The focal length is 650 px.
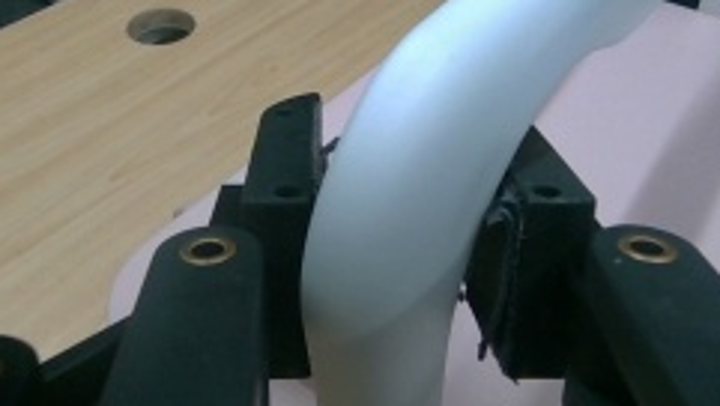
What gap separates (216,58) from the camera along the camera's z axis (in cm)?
44.5

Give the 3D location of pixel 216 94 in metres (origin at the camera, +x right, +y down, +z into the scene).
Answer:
(-0.094, -0.072, 0.418)

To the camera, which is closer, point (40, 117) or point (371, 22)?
point (40, 117)

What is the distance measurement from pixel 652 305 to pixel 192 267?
0.161 ft

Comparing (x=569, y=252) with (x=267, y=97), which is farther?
(x=267, y=97)

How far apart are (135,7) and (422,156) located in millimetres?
466

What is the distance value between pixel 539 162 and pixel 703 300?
0.028 meters

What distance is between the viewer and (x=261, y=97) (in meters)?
0.420

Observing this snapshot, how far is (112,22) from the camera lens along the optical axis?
0.468 m

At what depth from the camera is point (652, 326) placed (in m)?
0.064

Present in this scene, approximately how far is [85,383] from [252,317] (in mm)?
20

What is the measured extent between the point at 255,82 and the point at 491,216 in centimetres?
36.3

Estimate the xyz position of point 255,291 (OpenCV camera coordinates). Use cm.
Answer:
(-1.1, 0.9, 7.0)

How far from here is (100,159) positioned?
1.220 feet

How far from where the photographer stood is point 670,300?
0.068m

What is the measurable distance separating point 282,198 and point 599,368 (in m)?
0.043

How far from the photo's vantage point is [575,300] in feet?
0.272

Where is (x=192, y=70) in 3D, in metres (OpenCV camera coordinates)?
(-0.114, -0.091, 0.435)

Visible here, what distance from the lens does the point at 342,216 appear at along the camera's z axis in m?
0.078

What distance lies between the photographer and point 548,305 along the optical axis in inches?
3.32

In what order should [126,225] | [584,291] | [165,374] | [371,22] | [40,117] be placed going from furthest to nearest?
[371,22] → [40,117] → [126,225] → [584,291] → [165,374]

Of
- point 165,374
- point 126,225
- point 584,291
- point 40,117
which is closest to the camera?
point 165,374

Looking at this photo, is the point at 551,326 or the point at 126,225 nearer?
the point at 551,326
